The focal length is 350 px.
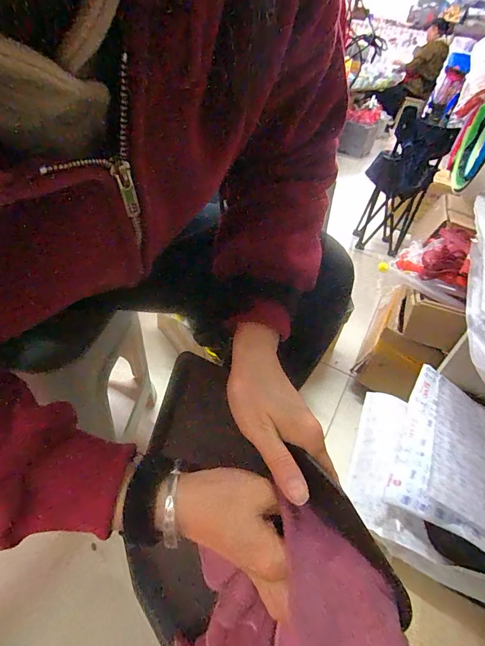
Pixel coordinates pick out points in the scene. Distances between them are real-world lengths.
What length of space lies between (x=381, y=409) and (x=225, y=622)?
506 millimetres

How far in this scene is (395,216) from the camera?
59.14 inches

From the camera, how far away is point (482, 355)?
1.117 ft

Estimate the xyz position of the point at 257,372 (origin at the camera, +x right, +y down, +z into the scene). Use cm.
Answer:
(1.2, 4.0, 28.2)

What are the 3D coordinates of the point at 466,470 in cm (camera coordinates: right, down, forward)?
(34.2, 22.5, 53.5)

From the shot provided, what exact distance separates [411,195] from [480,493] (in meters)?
1.241

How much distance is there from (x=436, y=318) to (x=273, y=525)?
2.037 feet

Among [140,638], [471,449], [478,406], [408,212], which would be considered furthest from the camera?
[408,212]

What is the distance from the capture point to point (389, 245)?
5.152ft

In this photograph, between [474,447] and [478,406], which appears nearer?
[474,447]

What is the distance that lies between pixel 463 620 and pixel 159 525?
22.41 inches

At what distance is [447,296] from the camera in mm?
697

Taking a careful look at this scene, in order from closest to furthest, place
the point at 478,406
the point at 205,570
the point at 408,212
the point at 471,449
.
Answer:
1. the point at 205,570
2. the point at 471,449
3. the point at 478,406
4. the point at 408,212

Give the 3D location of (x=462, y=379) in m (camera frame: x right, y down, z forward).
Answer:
(0.426, 0.110, 0.679)

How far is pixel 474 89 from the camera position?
32.12 inches

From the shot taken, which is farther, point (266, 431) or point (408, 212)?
point (408, 212)

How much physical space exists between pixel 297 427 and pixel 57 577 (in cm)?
50.1

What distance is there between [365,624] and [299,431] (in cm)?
12.3

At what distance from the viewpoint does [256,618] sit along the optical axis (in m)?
0.320

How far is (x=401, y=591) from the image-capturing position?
231 millimetres

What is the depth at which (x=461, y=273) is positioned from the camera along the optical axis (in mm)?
686

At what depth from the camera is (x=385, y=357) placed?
2.615 feet

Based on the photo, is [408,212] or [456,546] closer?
[456,546]
